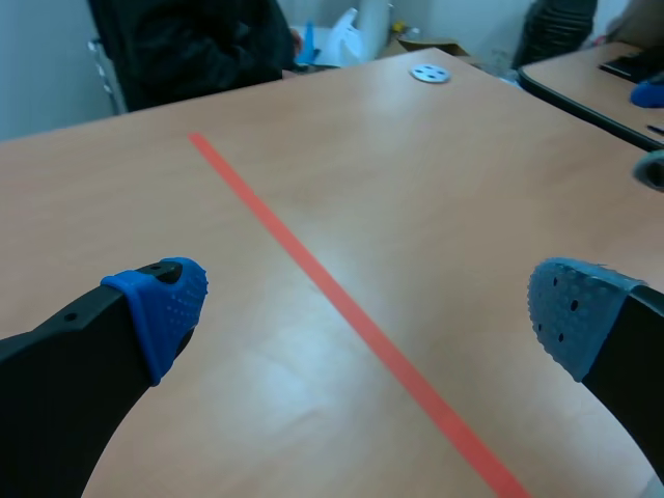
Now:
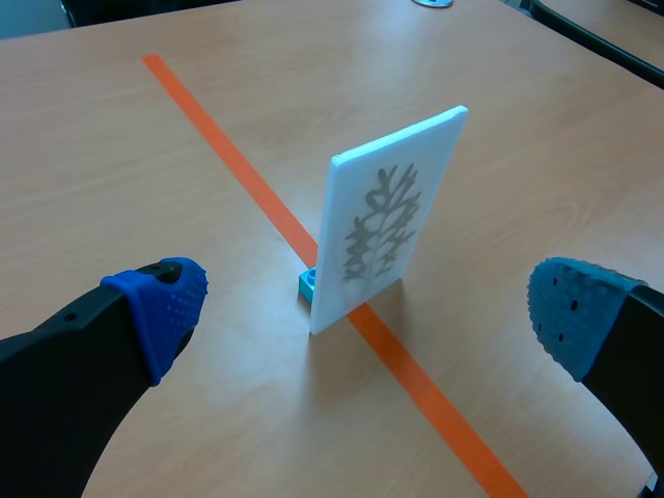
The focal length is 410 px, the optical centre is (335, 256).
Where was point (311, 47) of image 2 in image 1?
[330, 121]
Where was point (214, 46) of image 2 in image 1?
[247, 123]
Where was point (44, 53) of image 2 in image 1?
[106, 134]
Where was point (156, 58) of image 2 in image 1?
[199, 135]
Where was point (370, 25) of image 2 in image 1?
[379, 100]
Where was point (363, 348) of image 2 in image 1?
[389, 380]
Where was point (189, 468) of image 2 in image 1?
[248, 484]
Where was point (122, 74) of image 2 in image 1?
[172, 149]
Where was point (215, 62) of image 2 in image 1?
[249, 137]
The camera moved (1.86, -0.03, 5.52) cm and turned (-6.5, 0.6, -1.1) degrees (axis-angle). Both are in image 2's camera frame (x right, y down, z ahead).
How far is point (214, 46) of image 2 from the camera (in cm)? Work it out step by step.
Match in image 1: (247, 123)
Lens distortion: small
Corrected for the turn = (247, 123) rotated by (6.5, -0.6, 1.1) degrees = (242, 67)
Parallax in x = 242 - 214 = 28 px
Pixels from centre = 242 - 335 = -93 px
Depth = (focal length * move right - pixels from centre * move ahead) / parallax = (410 * 1.86 - (-93) * 5.52) / 28 = (762.6 - (-513.36)) / 28 = 1275.96 / 28 = 45.6 cm
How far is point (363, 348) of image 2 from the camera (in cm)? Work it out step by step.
Match in image 1: (389, 380)
Lens distortion: small
Corrected for the turn = (389, 380) rotated by (6.5, -0.6, 1.1) degrees = (381, 332)
Parallax in x = 381 - 363 = 18 px
Pixels from centre = 381 - 335 = 46 px
Depth = (focal length * move right - pixels from centre * move ahead) / parallax = (410 * 1.86 - 46 * 5.52) / 18 = (762.6 - 253.92) / 18 = 508.68 / 18 = 28.3 cm
